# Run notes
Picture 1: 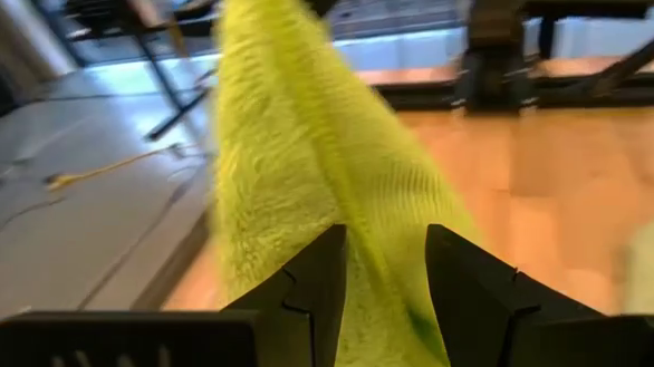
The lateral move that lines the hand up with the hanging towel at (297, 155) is 27 mm to the left.
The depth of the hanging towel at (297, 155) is 106 mm.
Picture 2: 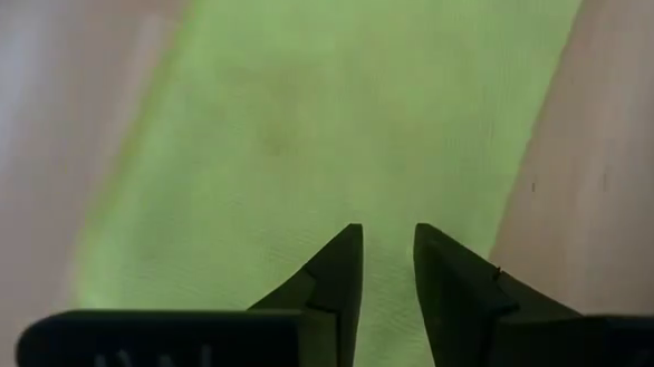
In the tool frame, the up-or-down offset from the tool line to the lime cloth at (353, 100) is 37 mm up.
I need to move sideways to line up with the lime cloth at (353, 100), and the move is 11 mm to the left.
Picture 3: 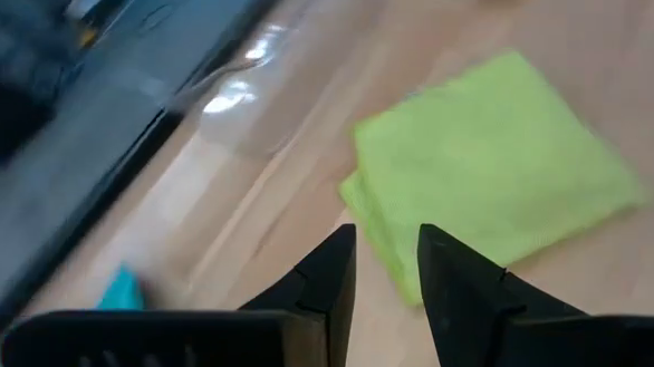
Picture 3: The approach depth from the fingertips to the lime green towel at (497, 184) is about 146 mm.
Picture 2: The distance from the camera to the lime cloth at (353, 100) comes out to 140 mm.
